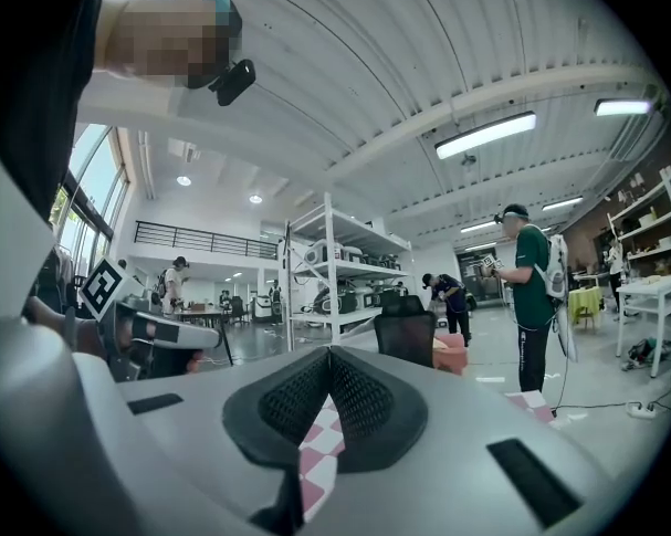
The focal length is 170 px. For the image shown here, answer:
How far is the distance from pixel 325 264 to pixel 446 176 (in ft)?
8.562

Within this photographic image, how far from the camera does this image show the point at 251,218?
682.1cm

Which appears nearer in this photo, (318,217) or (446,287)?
(318,217)

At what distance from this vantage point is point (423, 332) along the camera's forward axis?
4.029 feet

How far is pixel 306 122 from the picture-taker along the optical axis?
4.628 ft

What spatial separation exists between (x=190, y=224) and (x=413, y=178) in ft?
24.086

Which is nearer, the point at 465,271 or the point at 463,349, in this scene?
the point at 463,349

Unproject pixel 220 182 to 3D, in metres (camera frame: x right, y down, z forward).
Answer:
(-3.942, -2.933, 4.653)

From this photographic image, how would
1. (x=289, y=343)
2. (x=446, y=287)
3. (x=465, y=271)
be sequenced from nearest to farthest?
(x=289, y=343) < (x=446, y=287) < (x=465, y=271)

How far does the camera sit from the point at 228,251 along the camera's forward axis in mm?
6156

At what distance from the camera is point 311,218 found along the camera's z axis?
1451 mm

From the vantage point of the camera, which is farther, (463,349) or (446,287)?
(446,287)

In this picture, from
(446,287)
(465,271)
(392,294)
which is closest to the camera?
(392,294)

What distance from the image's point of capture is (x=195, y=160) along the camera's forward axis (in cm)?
354.1

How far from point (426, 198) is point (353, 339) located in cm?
298.3

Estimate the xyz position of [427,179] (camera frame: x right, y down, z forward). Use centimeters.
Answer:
(154.0, -146.6, 240.0)

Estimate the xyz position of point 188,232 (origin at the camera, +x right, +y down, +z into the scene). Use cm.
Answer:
(-558.2, -133.4, 500.4)

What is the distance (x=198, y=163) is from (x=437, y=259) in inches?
333.18

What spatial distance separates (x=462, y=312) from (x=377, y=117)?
3.149 m

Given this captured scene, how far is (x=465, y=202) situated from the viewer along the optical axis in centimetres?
301.9

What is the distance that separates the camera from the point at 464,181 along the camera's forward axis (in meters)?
2.344

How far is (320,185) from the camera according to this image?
2.188 metres

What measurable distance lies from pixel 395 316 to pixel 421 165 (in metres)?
2.187
